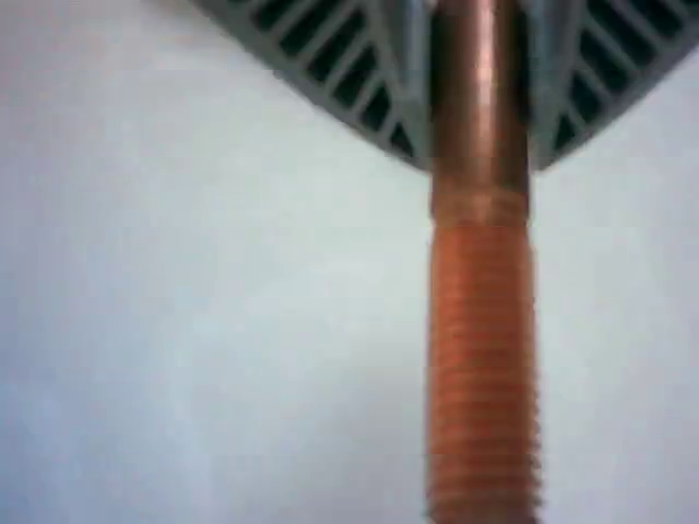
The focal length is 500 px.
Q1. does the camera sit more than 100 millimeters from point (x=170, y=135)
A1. Yes.

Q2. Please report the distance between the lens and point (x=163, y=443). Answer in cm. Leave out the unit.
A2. 20.5

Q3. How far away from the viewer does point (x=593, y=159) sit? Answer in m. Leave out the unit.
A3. 0.143

